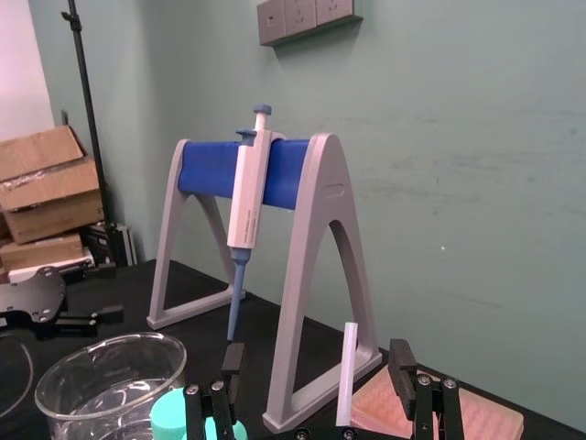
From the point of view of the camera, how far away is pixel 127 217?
1.67m

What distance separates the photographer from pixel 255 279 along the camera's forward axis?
1.06 m

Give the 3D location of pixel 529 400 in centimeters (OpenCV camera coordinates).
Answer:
(40.3, 30.1, 61.7)

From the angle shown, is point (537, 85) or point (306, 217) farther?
point (537, 85)

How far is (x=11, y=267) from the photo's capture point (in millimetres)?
1468

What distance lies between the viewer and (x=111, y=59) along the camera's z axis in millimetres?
1454

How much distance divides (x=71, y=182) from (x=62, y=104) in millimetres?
759

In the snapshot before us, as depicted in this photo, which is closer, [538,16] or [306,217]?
[306,217]

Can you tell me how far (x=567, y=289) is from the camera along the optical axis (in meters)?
0.55

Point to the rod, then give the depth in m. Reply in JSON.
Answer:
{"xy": [346, 374], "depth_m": 0.188}

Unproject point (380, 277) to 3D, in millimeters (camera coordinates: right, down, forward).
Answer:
(181, 111, 778)

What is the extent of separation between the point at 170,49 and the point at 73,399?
1147mm

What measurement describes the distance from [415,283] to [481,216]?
18.9 centimetres

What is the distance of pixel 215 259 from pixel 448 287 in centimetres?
79.6

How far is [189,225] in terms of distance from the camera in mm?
1316

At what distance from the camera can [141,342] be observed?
29.3cm

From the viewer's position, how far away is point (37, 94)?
2154mm

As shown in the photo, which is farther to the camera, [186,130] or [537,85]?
[186,130]
